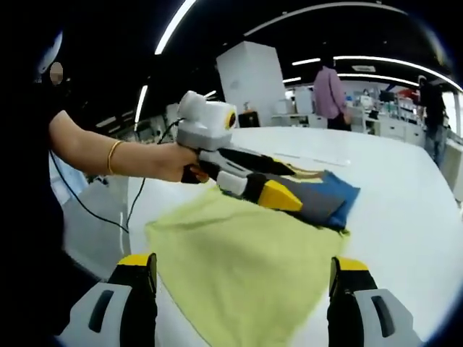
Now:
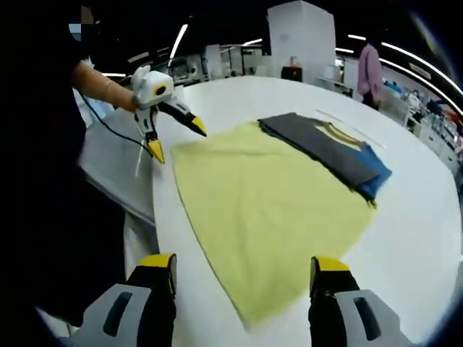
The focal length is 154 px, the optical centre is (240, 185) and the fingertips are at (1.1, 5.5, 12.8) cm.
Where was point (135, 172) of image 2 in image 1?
[117, 253]
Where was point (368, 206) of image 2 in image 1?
[340, 236]
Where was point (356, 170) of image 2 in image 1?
[321, 206]
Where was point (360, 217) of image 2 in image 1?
[332, 251]
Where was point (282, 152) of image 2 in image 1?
[246, 212]
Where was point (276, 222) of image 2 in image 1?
[250, 284]
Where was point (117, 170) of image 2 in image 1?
[101, 253]
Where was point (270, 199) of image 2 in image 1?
[241, 262]
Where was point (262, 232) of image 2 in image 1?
[238, 297]
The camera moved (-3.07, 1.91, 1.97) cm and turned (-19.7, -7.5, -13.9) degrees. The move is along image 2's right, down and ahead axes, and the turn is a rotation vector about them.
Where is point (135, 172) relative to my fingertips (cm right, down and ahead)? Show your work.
In image 1: (117, 253)
Lens distortion: too large to triangulate
Depth by eye ≈ 24.3 cm
Right of the camera ≈ -19.9 cm
Down from the camera ≈ -2.5 cm
Offset = (right, down, depth) - fingertips = (-19.9, -2.5, 24.3) - (1.1, 5.5, 12.8) = (-21.0, -8.0, 11.5) cm
Would closing now pinch that exact spot? no
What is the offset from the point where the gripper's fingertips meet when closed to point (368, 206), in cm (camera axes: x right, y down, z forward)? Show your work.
In image 1: (340, 236)
Lens distortion: too large to triangulate
Depth by eye ≈ 17.2 cm
Right of the camera ≈ 19.6 cm
Down from the camera ≈ 3.2 cm
Offset = (right, down, depth) - fingertips = (19.6, 3.2, 17.2) - (1.1, 5.5, 12.8) = (18.5, -2.3, 4.4) cm
Would closing now pinch that exact spot? no
